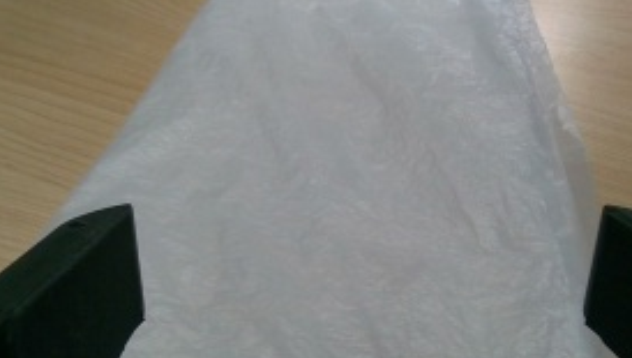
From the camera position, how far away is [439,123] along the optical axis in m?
0.263

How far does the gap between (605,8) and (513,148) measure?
0.203m

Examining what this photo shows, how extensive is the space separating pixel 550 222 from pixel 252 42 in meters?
0.200

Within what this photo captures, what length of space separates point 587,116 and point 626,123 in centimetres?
2.1

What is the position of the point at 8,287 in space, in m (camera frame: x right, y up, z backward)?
(-0.041, -0.015, -0.066)

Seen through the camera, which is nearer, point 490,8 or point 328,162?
point 328,162

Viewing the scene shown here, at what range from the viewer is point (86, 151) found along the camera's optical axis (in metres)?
0.237

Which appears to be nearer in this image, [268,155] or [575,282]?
[575,282]

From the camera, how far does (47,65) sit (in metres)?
0.286

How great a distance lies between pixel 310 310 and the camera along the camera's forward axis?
181mm

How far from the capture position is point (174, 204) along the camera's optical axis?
0.215 m

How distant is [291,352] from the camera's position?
0.555 ft

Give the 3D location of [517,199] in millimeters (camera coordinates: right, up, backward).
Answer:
(91, -10, -225)

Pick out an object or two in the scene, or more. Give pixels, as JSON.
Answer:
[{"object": "crinkled white film", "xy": [372, 209]}]

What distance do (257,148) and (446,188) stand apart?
0.091 m

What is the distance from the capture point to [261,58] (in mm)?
302

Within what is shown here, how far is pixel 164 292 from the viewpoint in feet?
0.603
